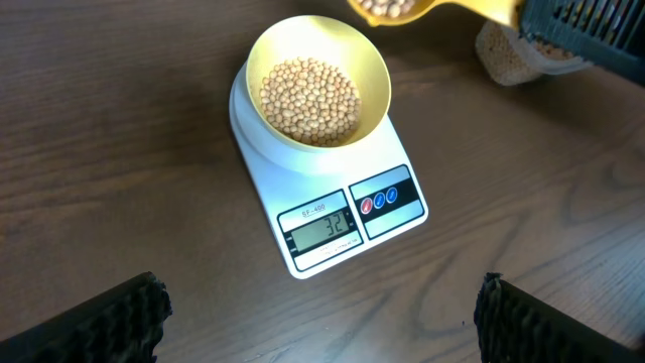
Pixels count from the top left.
**how far to strafe and how far to raise or lower to aim at the pale yellow bowl at (307, 35)
A rough figure will do.**
1 centimetre left, then 6 centimetres up

**How big is the gap between the gripper tips and the white scale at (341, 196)? A rough figure will do.**
21 centimetres

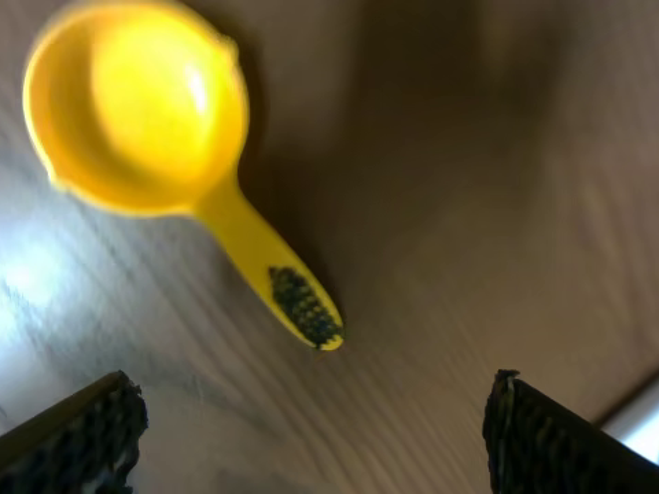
**how far to strafe and how far to raise or lower to aim at the scoop
A rough figure will do.**
7 centimetres left, then 5 centimetres up

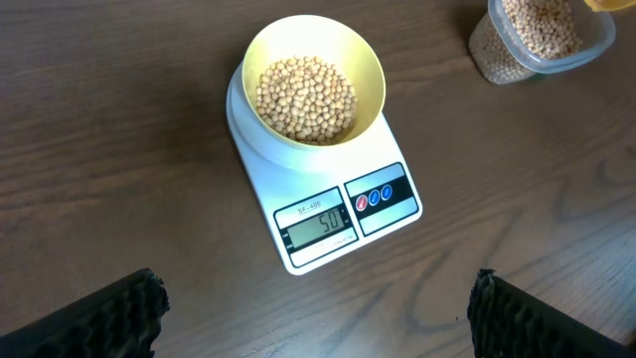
**how far to strafe and how far to raise or lower to aim at the pale yellow bowl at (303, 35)
A rough figure will do.**
1 centimetre left, then 6 centimetres up

